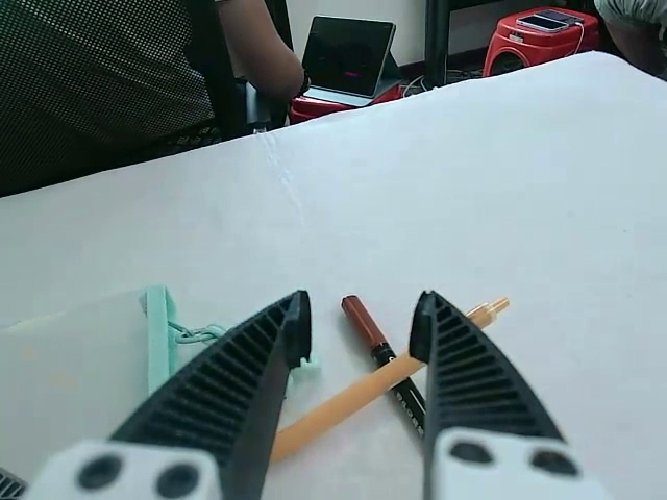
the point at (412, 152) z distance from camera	46.3 centimetres.
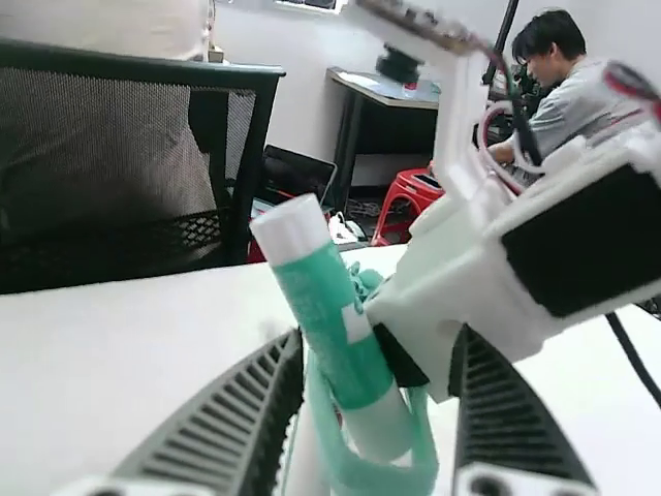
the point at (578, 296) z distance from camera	14.0 centimetres.
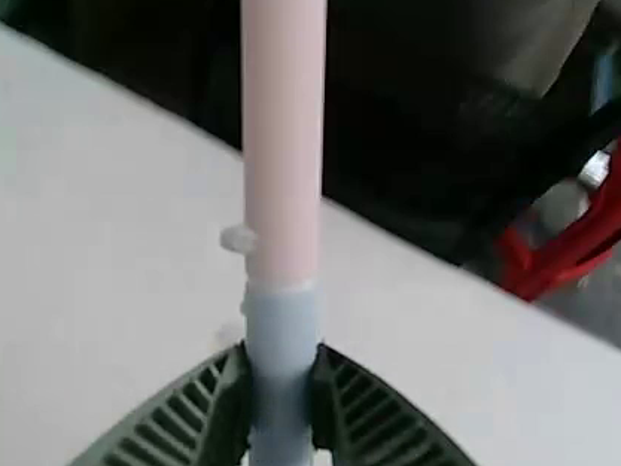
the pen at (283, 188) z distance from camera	12.1 centimetres.
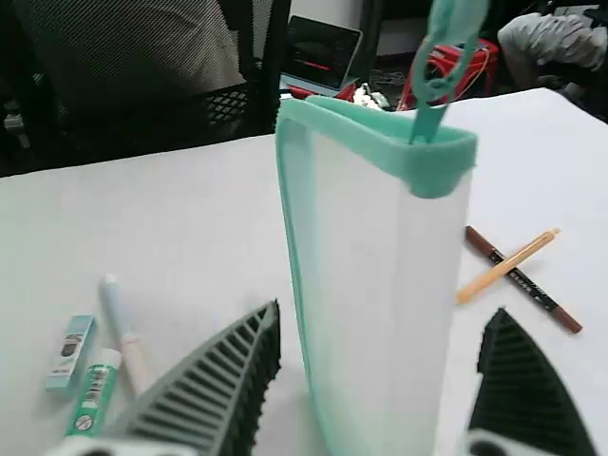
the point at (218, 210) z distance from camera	46.0 centimetres.
